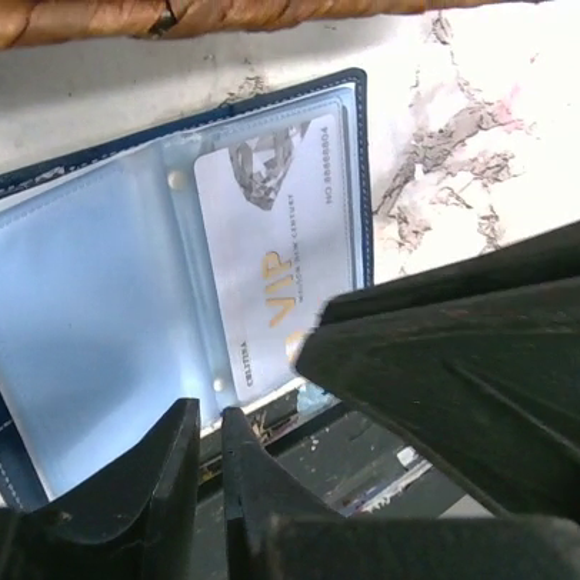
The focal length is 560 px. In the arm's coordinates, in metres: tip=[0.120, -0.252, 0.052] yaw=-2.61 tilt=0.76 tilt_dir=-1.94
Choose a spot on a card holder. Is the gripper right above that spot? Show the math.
Card holder: pixel (75, 292)
Where the gripper would land: (152, 380)
Gap right in the picture ≈ -0.022 m
Gap up in the picture ≈ 0.032 m
Picture right, in the arm's axes = (cos(yaw), sin(yaw)) = (cos(-2.61), sin(-2.61)) = (-0.862, -0.507)
Picture up, in the arm's axes = (-sin(yaw), cos(yaw)) = (0.507, -0.862)
Move = gap right · picture right + gap up · picture up = -0.022 · (-0.862, -0.507) + 0.032 · (0.507, -0.862) = (0.035, -0.016) m
Target = tip + move = (0.120, -0.252) + (0.035, -0.016) = (0.155, -0.268) m
Distance to move = √(0.035² + (-0.016)²) = 0.038 m
Lined up (within 0.02 m)? 0.038 ≥ 0.02, so no
